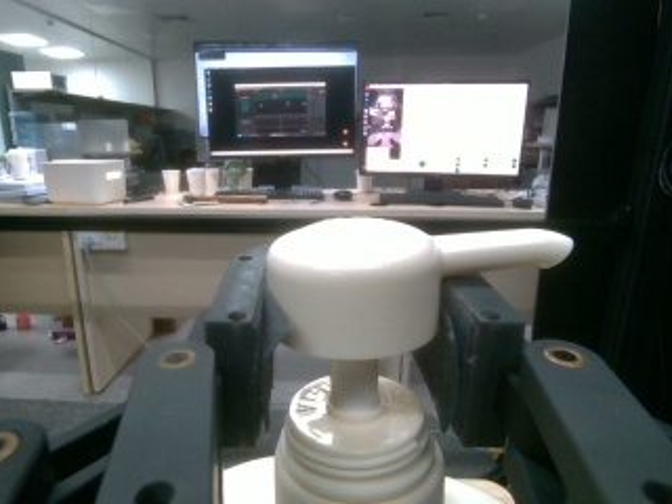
Is the ribbed collar or is the point at (173, 274) the farther one from the camera? Reply in plain English.
Of the ribbed collar and the point at (173, 274), the one farther from the camera is the point at (173, 274).
Depth reading at the point at (442, 97)? Reply in plain English.
The point at (442, 97) appears at a camera distance of 174 centimetres.
